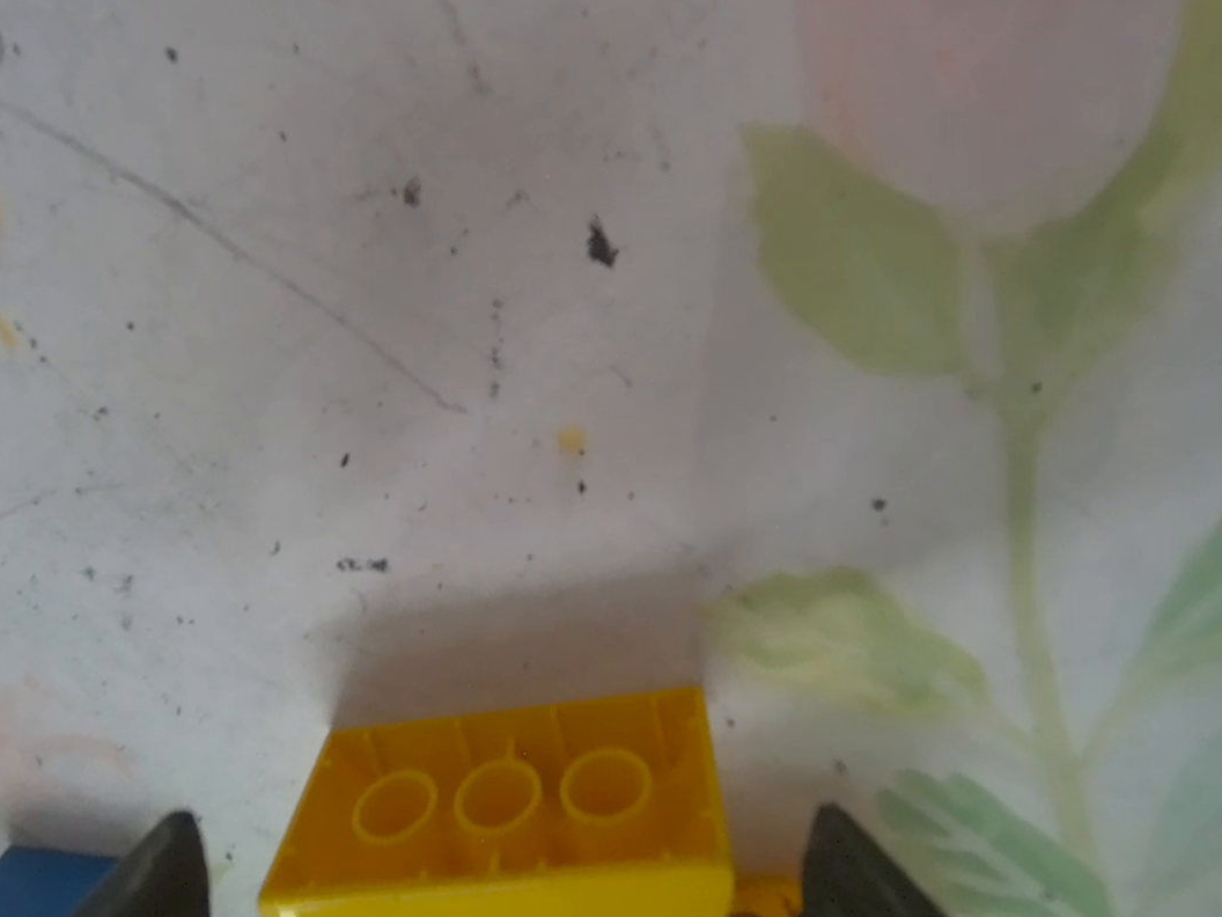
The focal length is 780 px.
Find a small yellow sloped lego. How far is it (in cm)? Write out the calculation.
Pixel: (505, 852)
Opposite edges: (262, 887), (725, 830)
Size in pixels = sqrt((725 - 262)**2 + (887 - 830)**2) = 466 px
Real size ~ 6.4 cm
Depth = focal length * real size / size in pixels = 780 * 6.4 / 466 = 10.7 cm
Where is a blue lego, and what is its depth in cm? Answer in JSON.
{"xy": [27, 896], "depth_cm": 14.4}
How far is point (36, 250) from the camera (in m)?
0.11
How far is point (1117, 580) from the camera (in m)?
0.11
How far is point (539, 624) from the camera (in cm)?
12.3
